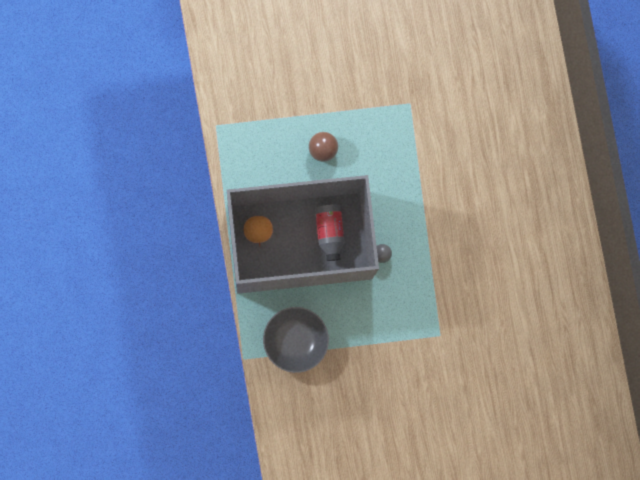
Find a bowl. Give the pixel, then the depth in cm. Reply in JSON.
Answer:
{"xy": [295, 339], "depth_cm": 426.8}

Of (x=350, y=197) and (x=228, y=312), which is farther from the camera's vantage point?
(x=228, y=312)

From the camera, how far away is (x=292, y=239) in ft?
14.09

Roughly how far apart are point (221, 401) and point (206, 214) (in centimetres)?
47.4

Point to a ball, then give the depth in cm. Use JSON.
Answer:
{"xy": [323, 146], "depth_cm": 425.9}

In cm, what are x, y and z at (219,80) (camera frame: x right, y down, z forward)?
(-22.4, -35.5, 433.6)

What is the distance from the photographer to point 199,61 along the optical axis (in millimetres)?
4340

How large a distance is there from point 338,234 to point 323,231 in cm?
3.3

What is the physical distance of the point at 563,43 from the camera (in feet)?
14.29

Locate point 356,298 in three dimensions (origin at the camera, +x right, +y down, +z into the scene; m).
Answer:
(0.080, 0.129, 4.288)

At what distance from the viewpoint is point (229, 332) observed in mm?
4899

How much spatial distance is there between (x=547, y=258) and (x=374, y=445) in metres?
0.56

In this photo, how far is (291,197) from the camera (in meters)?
4.26

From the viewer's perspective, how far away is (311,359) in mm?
4249

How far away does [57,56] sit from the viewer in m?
4.97

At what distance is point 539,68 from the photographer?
171.92 inches

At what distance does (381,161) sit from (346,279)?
0.949 ft

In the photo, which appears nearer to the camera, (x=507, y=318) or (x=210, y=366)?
(x=507, y=318)

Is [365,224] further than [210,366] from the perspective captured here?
No
